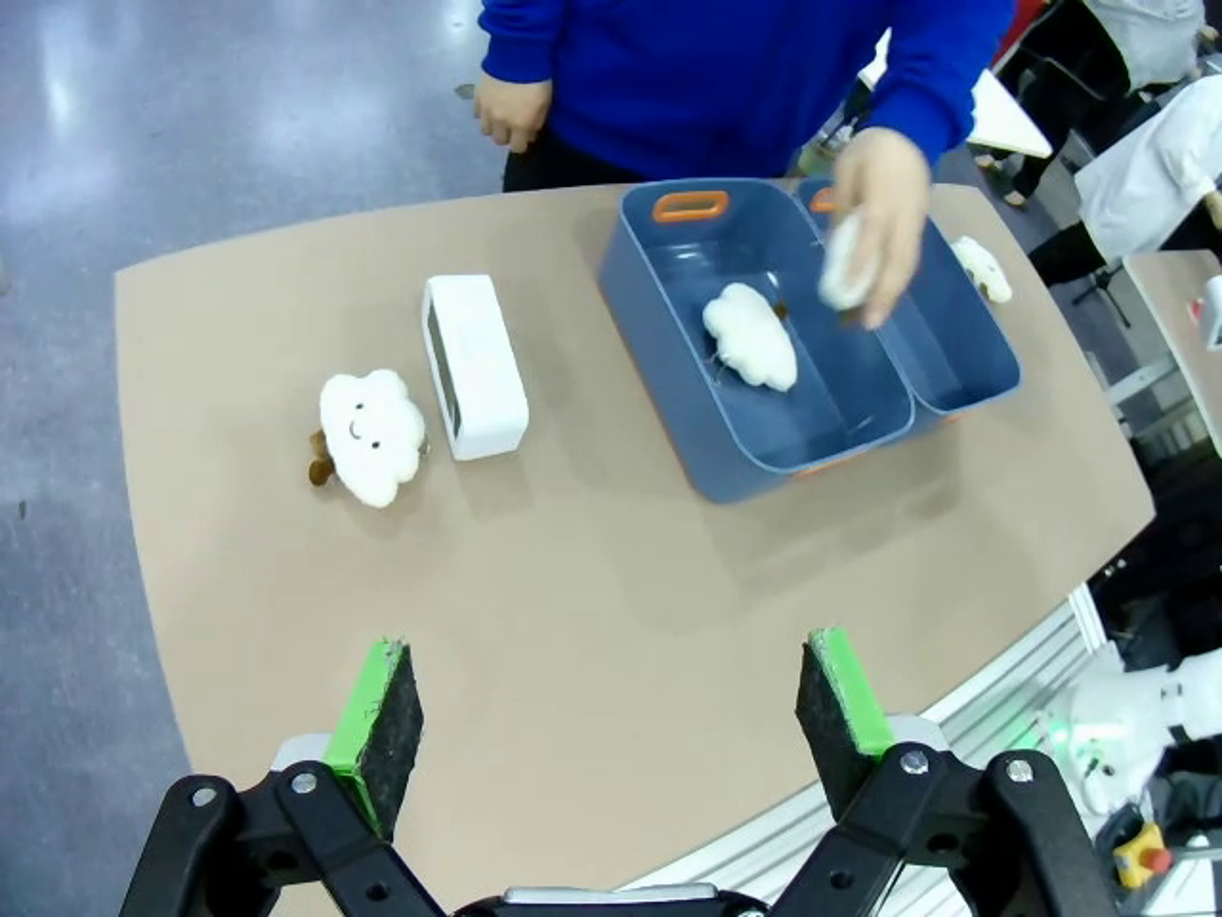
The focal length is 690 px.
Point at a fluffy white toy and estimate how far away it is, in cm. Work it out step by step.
Pixel: (745, 325)
Edge pixels: (721, 294), (782, 391)
Apparent span = sqrt((782 - 721)^2 + (391 - 294)^2) = 115 px
True span: about 10.3 cm
Depth = focal length * true span / apparent span = 690 * 10.3 / 115 = 61.8 cm
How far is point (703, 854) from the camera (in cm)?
59.4
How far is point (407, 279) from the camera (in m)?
0.564
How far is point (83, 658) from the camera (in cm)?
103.5
